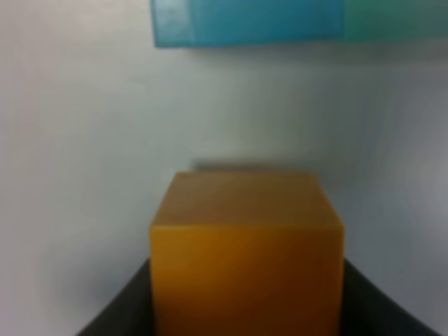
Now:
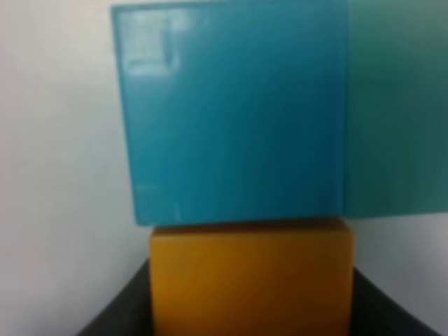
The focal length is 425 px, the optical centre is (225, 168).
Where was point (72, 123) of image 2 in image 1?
out of view
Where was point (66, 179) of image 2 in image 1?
[75, 40]
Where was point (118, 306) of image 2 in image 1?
on the gripper
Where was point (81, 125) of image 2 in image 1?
out of view
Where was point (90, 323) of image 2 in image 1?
on the gripper
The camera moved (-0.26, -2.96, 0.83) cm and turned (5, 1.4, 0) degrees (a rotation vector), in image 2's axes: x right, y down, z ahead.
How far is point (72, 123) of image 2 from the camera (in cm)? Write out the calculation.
Match in image 1: out of view, so can't triangulate
Depth: about 11.7 cm
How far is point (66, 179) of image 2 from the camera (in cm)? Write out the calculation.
Match in image 1: (75, 40)
Lens distortion: small
Without the rotation = (75, 40) rotated by (-5, -1.4, 0) degrees = (67, 79)
Parallax in y = 79 - 179 = -100 px
Pixels from centre = 79 - 168 = -89 px
Depth = (focal length * move down - pixels from centre * move ahead) / parallax = (425 * (-2.96) - (-89) * 0.83) / (-100) = (-1258 - (-73.87)) / (-100) = -1184.13 / (-100) = 11.8 cm
